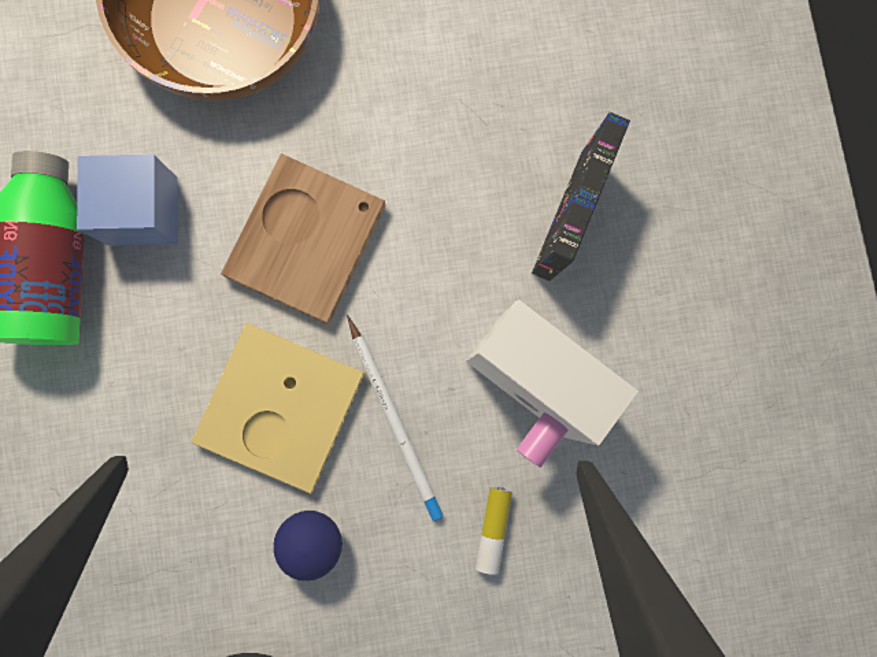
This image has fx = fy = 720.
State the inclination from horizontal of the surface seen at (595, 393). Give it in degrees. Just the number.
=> 0
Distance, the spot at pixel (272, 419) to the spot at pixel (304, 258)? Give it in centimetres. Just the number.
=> 10.2
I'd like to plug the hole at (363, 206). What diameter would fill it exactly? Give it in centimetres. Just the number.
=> 0.7
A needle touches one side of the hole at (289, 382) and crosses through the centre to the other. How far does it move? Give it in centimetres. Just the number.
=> 0.8
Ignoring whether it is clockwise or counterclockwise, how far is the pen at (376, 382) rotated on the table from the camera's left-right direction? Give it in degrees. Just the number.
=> 66
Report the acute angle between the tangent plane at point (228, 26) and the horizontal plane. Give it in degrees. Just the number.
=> 0
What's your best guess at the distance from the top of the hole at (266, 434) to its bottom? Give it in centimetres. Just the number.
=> 0.5
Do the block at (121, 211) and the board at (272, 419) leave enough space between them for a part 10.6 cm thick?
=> No
